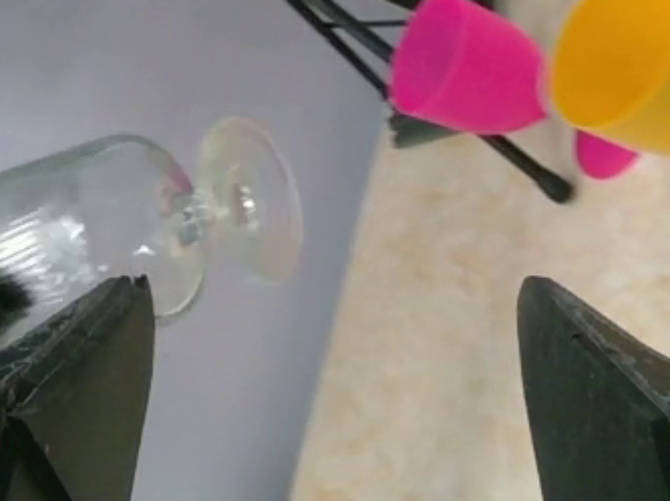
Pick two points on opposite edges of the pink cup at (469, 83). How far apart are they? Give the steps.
True size: about 7.8 cm
Edge pixels: (455, 129), (492, 10)
Apparent size = sqrt((492 - 455)^2 + (129 - 10)^2) = 125 px
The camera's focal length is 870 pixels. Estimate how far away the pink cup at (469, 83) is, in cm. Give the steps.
Distance from the camera = focal length * true size / apparent size = 870 * 7.8 / 125 = 54.3 cm
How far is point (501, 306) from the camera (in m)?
0.678
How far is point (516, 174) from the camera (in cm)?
71.4
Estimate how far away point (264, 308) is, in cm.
93.4
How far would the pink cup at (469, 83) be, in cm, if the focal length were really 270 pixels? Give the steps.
Distance from the camera = focal length * true size / apparent size = 270 * 7.8 / 125 = 16.8 cm
